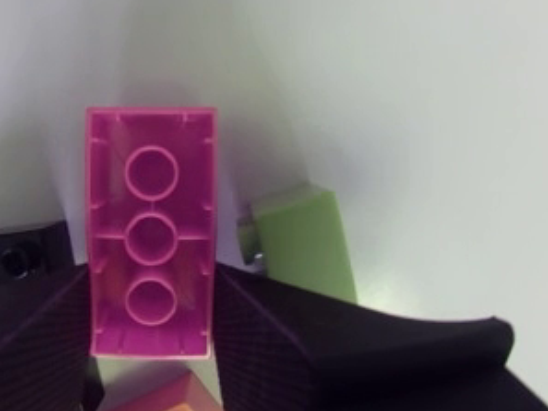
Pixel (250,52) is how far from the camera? 11.8 centimetres or so.
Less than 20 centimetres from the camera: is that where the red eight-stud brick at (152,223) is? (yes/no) Yes
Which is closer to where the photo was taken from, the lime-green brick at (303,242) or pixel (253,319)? Going with pixel (253,319).
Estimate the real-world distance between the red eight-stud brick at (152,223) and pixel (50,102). Close to 5.4 centimetres.
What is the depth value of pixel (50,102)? Pixel (50,102) sits about 11.3 centimetres away.
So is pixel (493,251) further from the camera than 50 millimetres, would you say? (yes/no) Yes
